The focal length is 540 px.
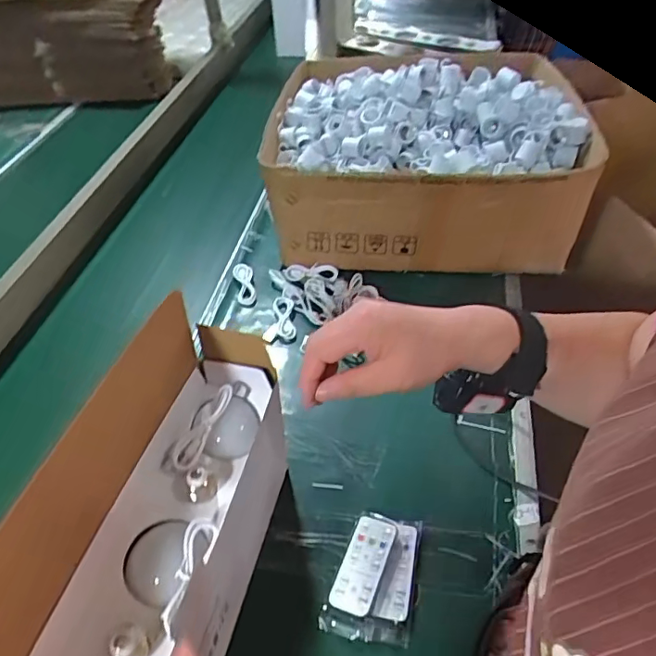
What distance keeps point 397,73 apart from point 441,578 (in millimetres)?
707

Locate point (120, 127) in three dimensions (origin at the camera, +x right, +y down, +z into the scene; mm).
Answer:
(-481, -466, 1251)

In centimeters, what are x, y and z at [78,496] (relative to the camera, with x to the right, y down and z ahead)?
(-16.5, 11.1, 35.5)

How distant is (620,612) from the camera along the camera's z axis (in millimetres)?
248

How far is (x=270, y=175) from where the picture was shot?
0.699 meters

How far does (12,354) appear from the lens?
44.82 inches

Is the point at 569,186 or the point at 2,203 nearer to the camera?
the point at 569,186

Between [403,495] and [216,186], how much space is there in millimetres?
990

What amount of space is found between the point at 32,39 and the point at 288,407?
105.7cm

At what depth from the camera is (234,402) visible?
46.8cm

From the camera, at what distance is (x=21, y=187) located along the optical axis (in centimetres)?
101.0

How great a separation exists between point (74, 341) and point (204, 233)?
41.3 centimetres

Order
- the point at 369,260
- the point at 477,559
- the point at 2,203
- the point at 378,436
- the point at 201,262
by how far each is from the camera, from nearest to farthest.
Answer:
the point at 477,559
the point at 378,436
the point at 369,260
the point at 2,203
the point at 201,262

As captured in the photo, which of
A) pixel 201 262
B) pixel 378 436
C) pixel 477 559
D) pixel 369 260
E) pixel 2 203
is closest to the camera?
pixel 477 559

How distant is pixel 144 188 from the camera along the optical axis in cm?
120.6

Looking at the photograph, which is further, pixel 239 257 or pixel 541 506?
pixel 239 257

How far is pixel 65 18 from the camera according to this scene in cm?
116.1

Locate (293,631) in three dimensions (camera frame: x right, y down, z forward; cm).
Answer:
(-3.0, 26.0, 46.2)

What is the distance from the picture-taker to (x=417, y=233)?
71.1 centimetres

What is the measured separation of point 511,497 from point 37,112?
1.259 m

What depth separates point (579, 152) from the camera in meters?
0.729

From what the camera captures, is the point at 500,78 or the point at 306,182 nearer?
the point at 306,182

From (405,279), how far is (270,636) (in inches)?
18.87
